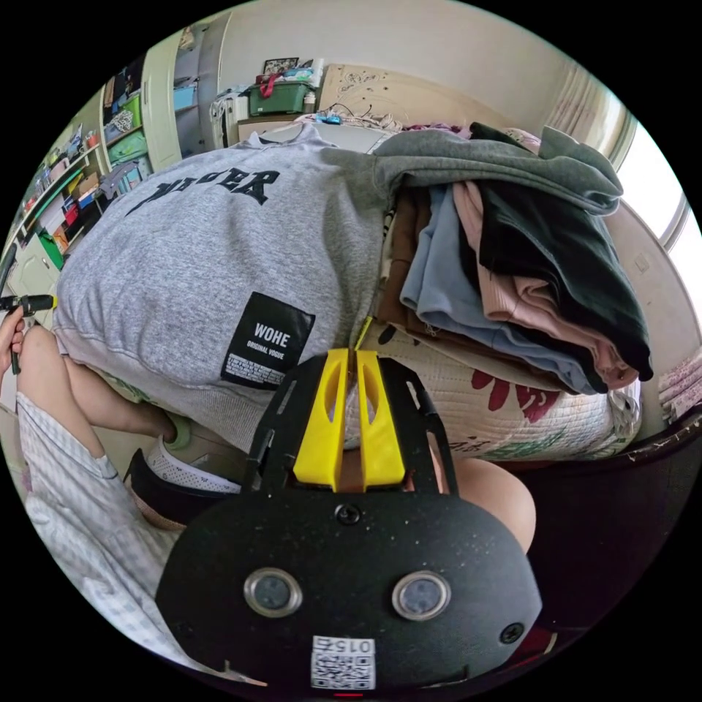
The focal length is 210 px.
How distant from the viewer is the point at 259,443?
68 millimetres

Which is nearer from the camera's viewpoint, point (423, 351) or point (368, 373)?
point (368, 373)

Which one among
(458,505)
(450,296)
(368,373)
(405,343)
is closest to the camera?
(458,505)

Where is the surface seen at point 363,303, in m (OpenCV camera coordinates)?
(0.009, -0.047, 0.175)

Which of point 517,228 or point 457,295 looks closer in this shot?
point 517,228

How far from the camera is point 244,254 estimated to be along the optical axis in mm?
180

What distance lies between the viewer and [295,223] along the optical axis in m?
0.217

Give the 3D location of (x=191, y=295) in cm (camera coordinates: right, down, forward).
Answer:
(-15.8, -6.0, 16.0)

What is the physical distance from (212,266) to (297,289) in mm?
98

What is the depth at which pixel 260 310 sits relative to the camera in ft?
0.574

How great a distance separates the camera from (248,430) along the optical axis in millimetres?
204

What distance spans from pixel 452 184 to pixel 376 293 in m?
0.197

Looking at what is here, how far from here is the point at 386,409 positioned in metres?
0.081

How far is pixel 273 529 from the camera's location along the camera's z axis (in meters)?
0.040

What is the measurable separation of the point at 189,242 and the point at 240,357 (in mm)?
162

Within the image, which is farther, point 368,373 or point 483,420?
point 483,420

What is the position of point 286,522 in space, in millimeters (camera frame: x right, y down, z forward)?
(-17, 43, 42)

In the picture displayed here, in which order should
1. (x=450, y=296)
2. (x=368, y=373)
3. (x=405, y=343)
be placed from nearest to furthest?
(x=368, y=373)
(x=450, y=296)
(x=405, y=343)

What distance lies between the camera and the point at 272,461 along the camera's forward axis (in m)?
0.062

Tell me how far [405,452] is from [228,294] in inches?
7.67

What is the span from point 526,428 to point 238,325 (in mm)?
403

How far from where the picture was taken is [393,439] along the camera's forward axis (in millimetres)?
69

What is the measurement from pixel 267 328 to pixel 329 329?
0.191 ft
